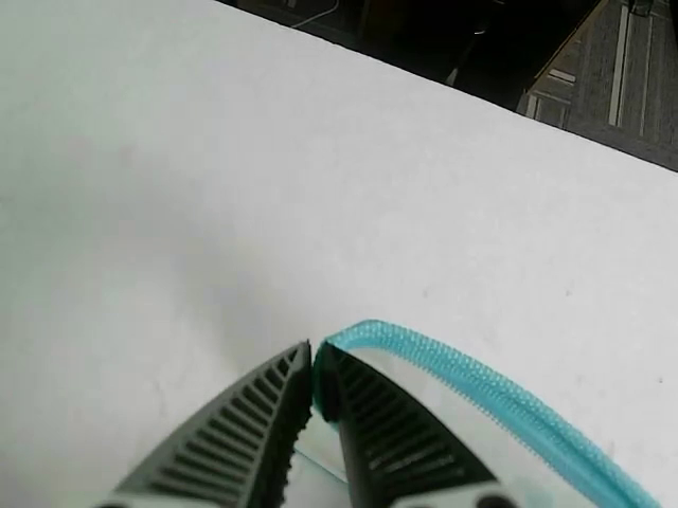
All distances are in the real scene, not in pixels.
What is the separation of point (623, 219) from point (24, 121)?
1.376ft

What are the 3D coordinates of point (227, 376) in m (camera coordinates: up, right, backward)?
(-0.072, -0.066, -0.284)

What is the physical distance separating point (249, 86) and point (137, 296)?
0.167 m

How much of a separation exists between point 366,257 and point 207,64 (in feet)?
0.601

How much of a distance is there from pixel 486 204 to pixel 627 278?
10.9cm

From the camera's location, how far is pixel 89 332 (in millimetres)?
285

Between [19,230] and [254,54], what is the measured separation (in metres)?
0.199

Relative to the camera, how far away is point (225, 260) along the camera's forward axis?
12.07 inches

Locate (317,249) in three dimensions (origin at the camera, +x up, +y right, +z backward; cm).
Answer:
(0.3, -1.4, -31.5)

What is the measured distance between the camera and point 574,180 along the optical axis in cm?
35.1

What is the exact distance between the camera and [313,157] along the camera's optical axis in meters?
0.334

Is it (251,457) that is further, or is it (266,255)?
(266,255)

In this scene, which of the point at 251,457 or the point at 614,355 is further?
the point at 614,355

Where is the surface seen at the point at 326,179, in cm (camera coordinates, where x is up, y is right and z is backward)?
(5.2, -0.8, -33.0)

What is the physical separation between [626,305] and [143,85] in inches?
14.42

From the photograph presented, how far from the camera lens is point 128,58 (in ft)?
1.124

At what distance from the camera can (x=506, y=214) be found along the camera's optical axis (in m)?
0.337

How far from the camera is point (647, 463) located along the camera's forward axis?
29.4cm

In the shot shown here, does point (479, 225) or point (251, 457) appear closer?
point (251, 457)

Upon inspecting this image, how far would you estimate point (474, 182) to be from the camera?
0.342 meters

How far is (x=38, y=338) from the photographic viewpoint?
0.281 m
